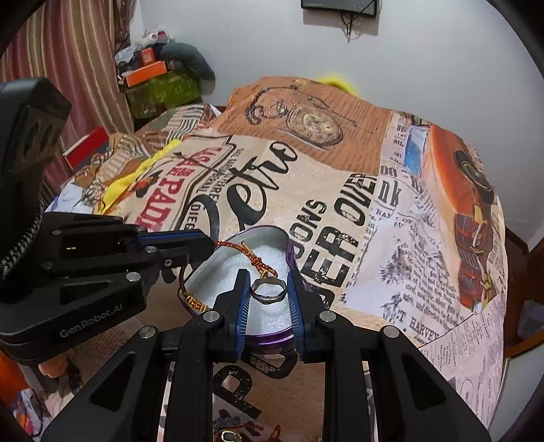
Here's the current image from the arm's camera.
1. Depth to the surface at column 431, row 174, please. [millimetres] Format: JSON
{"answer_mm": 359}
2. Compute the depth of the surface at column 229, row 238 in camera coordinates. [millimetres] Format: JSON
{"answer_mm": 181}
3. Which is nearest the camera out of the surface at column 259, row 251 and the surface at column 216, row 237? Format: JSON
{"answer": "surface at column 259, row 251"}
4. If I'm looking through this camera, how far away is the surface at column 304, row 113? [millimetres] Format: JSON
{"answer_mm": 413}
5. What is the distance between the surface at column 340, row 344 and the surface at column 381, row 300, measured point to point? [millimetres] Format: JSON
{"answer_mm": 112}
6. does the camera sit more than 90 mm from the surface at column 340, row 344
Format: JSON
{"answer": false}
